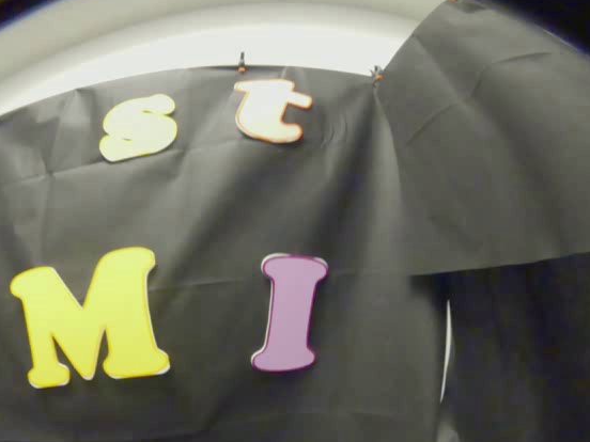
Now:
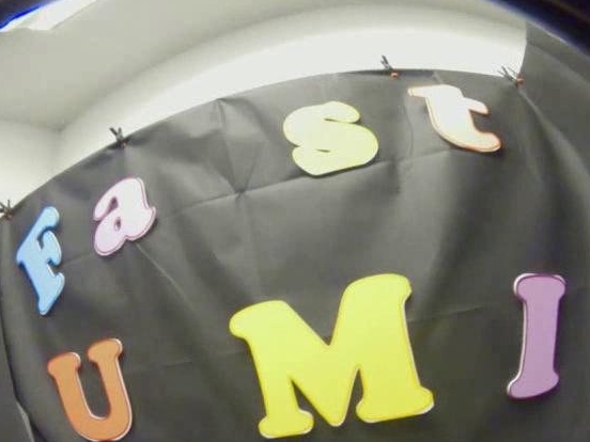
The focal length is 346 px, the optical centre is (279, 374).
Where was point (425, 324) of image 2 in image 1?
[167, 292]
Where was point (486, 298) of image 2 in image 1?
[232, 274]
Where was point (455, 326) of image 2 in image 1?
[194, 297]
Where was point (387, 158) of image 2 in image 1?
[179, 147]
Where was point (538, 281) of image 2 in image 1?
[292, 262]
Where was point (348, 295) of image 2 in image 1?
[102, 264]
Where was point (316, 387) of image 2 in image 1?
[71, 343]
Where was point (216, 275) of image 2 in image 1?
[11, 244]
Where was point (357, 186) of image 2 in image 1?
[141, 171]
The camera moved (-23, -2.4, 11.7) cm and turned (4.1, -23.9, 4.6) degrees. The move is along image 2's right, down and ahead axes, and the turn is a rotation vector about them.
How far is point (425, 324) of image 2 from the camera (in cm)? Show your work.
Same point in image 1: (167, 292)
Lens distortion: too large to triangulate
Estimated depth ≈ 60.2 cm
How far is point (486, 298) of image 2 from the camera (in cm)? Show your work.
Same point in image 1: (232, 274)
Lens distortion: too large to triangulate
Estimated depth ≈ 56.0 cm
